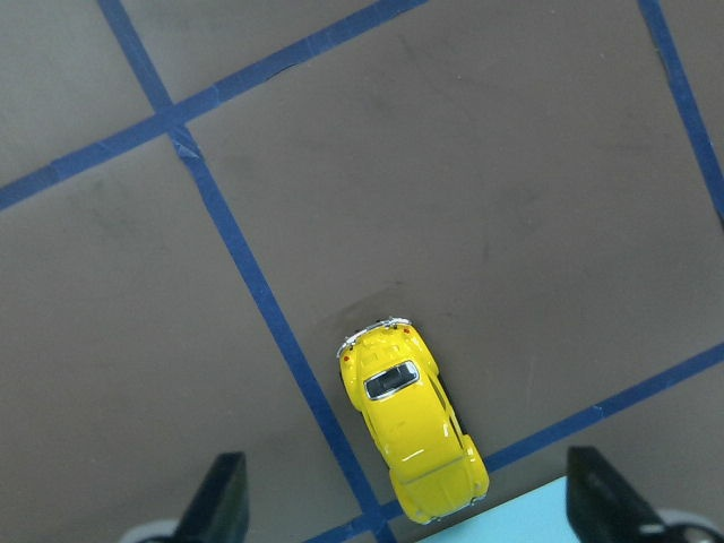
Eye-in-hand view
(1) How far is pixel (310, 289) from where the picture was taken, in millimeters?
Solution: 274
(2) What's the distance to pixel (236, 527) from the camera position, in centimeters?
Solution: 13.5
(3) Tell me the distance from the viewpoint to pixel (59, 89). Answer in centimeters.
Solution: 25.6
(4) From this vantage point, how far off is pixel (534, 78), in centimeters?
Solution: 26.2
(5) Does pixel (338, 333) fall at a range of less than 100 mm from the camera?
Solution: nope
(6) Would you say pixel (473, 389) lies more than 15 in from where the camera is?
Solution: nope
